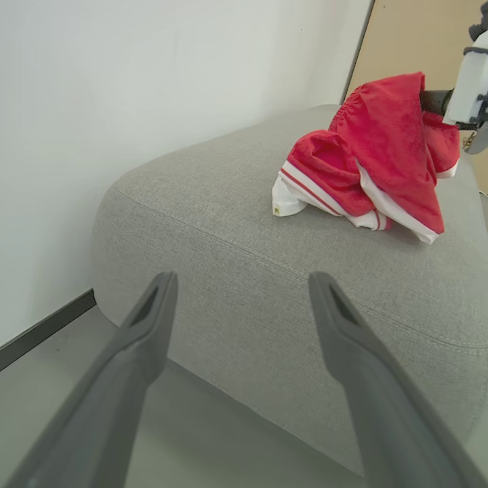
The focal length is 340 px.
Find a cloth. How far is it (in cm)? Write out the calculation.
Pixel: (362, 168)
Edge pixels: (356, 225), (382, 79)
Size in pixels = sqrt((382 - 356)^2 + (225 - 79)^2) = 148 px
True size: about 15.6 cm
Distance from the camera = focal length * true size / size in pixels = 340 * 15.6 / 148 = 35.8 cm
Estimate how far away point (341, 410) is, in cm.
35.0
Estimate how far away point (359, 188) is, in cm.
37.3
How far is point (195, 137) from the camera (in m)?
0.749
